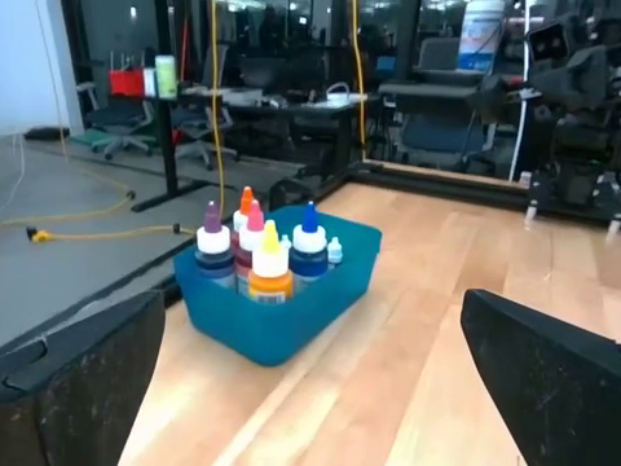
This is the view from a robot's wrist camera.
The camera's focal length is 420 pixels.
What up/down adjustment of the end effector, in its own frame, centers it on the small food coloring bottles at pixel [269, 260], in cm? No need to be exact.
Move 7 cm down.

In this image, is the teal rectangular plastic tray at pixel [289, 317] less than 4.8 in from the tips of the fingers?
No

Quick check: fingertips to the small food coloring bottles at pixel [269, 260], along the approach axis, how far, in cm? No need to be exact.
19 cm forward.

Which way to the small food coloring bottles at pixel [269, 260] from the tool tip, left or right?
Left, judging by the image.

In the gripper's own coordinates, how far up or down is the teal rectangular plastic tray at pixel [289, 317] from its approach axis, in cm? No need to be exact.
Shift 11 cm down.

